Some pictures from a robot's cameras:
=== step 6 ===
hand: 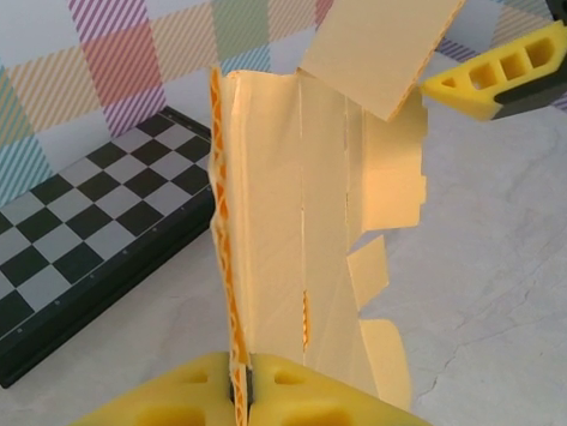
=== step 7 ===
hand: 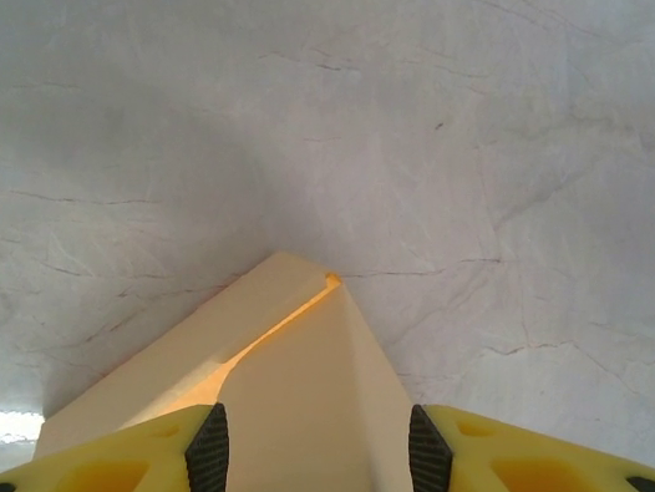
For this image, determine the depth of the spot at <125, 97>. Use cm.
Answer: around 15.3 cm
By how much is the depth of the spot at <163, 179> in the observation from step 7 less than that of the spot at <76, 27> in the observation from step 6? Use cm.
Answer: 34.0 cm
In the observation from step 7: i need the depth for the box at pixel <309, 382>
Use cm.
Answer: around 12.0 cm
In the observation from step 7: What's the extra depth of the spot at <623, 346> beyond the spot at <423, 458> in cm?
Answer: around 22.2 cm
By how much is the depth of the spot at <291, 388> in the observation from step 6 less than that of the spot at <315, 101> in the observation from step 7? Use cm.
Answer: 10.7 cm
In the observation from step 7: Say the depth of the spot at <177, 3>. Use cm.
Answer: around 15.4 cm
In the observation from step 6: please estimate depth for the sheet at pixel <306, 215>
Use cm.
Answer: around 14.5 cm
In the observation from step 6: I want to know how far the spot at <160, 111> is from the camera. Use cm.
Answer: around 63.7 cm
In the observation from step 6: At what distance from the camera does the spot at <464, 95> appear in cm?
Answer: around 22.5 cm
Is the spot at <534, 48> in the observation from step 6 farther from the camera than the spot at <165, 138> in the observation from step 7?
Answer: yes
